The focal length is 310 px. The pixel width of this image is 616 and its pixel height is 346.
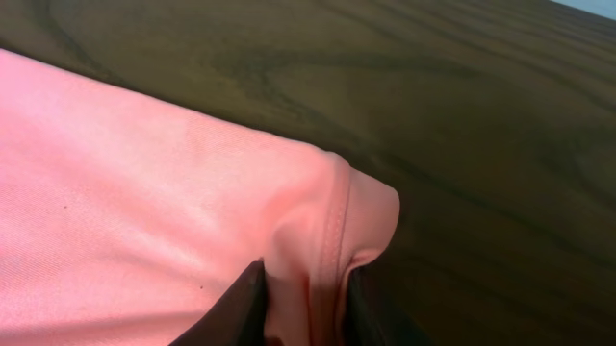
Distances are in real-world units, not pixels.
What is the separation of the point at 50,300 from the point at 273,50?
0.12m

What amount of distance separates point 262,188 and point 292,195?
0.43 inches

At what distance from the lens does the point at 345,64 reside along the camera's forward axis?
0.14 meters

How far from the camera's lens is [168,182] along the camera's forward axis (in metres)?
0.11

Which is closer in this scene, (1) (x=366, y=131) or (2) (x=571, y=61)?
(1) (x=366, y=131)

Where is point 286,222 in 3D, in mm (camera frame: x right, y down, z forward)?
(-6, 16, 101)

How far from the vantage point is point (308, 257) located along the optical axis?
9.6 cm

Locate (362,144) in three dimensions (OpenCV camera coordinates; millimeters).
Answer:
(22, -11, 123)

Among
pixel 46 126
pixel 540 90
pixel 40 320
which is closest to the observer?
pixel 40 320

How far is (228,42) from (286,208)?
82 mm

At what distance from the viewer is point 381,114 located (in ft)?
0.42

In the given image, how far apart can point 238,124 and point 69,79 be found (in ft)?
0.23

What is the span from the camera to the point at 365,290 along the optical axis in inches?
2.89

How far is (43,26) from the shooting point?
13.6cm

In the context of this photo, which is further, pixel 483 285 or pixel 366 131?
pixel 366 131

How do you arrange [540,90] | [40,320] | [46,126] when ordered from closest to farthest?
[40,320]
[46,126]
[540,90]

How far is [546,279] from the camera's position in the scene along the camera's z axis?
0.11 metres

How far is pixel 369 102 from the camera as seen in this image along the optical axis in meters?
0.13

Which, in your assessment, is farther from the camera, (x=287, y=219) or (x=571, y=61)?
(x=571, y=61)

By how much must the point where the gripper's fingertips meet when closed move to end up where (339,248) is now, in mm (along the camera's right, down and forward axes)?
(11, -11, 3)

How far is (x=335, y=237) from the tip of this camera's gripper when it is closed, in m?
0.02

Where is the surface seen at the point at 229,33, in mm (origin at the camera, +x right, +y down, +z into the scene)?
(-34, -63, 141)

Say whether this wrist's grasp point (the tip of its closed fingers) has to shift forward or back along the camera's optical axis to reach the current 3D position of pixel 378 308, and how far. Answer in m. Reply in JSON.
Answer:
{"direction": "back", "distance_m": 0.030}

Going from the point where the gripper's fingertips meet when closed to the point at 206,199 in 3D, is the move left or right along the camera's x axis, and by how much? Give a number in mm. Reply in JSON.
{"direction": "left", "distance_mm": 34}

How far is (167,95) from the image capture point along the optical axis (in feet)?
0.42

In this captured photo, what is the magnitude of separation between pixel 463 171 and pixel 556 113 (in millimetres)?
55

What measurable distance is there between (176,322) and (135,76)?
0.321 ft
